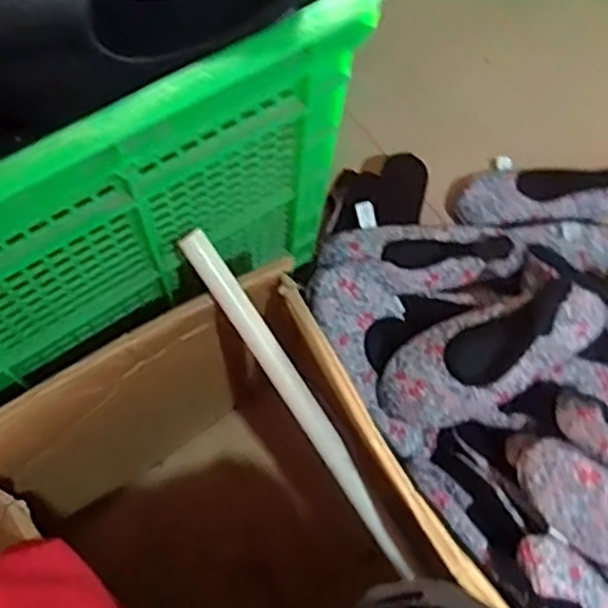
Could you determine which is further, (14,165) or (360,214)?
(360,214)

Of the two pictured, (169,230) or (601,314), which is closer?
(169,230)

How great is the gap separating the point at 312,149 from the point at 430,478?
39.2cm

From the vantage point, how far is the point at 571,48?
124.4 cm

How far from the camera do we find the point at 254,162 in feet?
1.935

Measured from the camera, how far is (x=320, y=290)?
2.680 feet

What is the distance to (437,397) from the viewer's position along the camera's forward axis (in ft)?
2.565

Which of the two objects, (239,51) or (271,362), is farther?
(271,362)

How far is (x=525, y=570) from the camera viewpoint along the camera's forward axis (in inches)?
28.49

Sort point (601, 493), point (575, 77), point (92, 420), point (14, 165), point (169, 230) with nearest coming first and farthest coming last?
point (14, 165), point (169, 230), point (601, 493), point (92, 420), point (575, 77)

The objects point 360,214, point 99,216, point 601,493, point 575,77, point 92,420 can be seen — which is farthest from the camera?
point 575,77

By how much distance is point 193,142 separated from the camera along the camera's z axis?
0.504 m

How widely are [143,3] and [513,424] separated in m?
0.597

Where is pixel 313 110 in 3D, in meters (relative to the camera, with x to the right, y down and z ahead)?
(0.007, -0.156, 0.553)

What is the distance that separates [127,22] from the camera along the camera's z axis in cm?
48.1

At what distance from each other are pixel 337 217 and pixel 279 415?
10.67 inches

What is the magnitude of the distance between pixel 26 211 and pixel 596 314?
0.605m

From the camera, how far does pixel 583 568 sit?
73.1 cm

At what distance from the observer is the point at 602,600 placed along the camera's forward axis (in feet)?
2.341

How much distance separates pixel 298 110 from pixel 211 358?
39.2 centimetres

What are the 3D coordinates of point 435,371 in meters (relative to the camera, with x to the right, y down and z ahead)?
(0.144, 0.074, 0.782)

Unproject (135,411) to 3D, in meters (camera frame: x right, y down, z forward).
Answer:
(-0.199, 0.127, 0.829)

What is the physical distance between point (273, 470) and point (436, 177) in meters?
0.721
